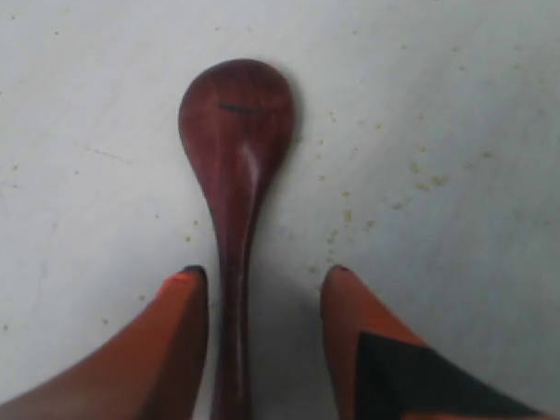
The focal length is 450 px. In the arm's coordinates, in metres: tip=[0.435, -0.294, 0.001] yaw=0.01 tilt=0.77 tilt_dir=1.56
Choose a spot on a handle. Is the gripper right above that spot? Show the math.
Handle: at (235, 281)
Where the gripper would land: (268, 306)
Offset right in the picture ~ -0.010 m
Offset up in the picture ~ 0.006 m
Picture right, in the arm's axes = (cos(yaw), sin(yaw)) = (cos(0.01), sin(0.01)) = (1.000, 0.010)
Picture up, in the arm's axes = (-sin(yaw), cos(yaw)) = (-0.010, 1.000)
Move = offset right * picture right + offset up * picture up = -0.010 * (1.000, 0.010) + 0.006 * (-0.010, 1.000) = (-0.010, 0.006) m
New position = tip + move = (0.435, -0.294) + (-0.010, 0.006) = (0.425, -0.288) m
Distance to move = sqrt((-0.010)**2 + 0.006**2) = 0.012 m
Lined up (within 0.02 m)? 0.012 < 0.02, so yes
